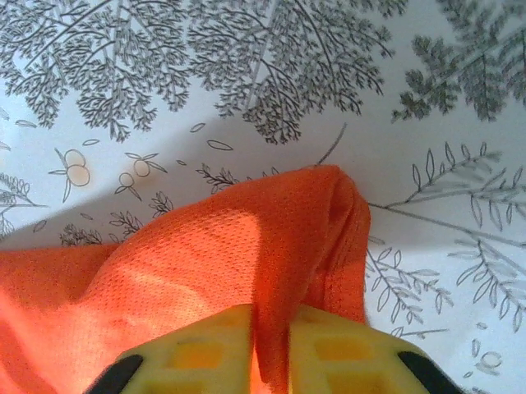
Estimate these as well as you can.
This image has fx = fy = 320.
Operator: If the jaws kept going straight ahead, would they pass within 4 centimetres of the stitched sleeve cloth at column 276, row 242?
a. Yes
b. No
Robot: a.
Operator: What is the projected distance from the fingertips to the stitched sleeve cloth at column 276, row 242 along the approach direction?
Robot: 0.7 centimetres
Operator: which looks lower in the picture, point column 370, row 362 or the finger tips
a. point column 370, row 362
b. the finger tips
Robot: a.
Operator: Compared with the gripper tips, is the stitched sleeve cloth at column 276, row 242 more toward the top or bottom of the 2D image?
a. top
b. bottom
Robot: a.
